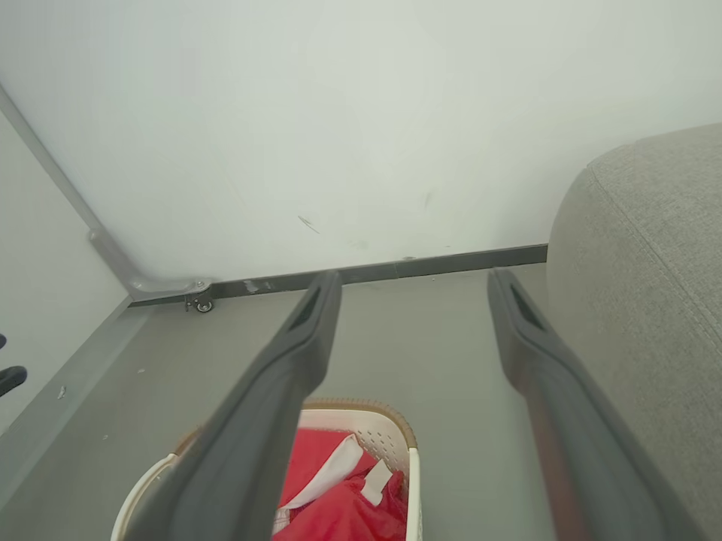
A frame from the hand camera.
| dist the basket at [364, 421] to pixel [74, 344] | 30 inches. |
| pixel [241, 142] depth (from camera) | 30 inches. |
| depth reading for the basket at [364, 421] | 18 inches. |
